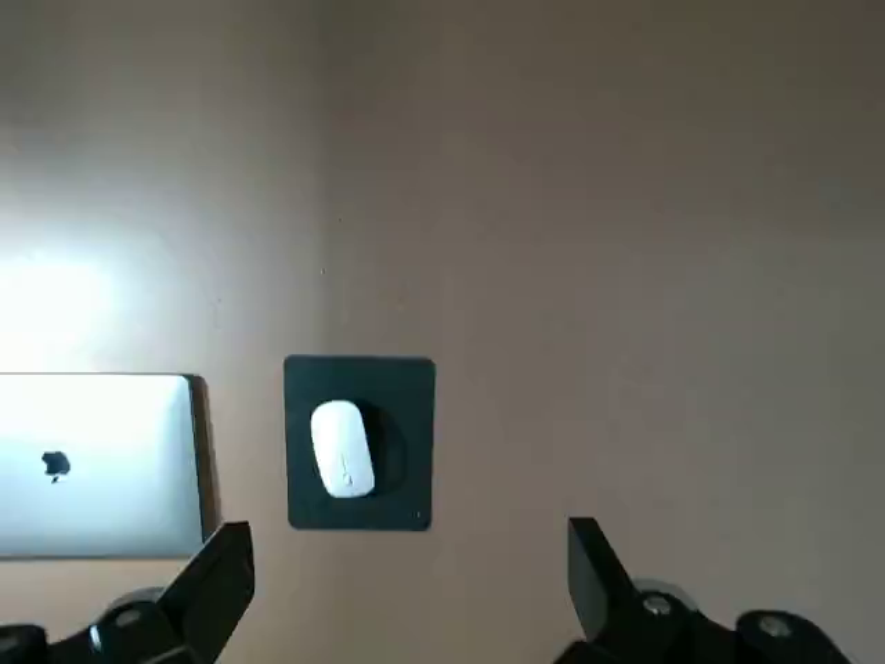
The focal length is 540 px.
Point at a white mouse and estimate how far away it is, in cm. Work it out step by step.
Position in the image: (342, 455)
Opposite edges: (332, 402), (351, 497)
Apparent size = sqrt((351 - 332)^2 + (497 - 402)^2) = 97 px
Physical size: about 10.8 cm
Depth = focal length * physical size / apparent size = 540 * 10.8 / 97 = 60.1 cm
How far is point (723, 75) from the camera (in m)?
0.529
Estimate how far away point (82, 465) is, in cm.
58.9
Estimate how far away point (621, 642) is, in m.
0.083
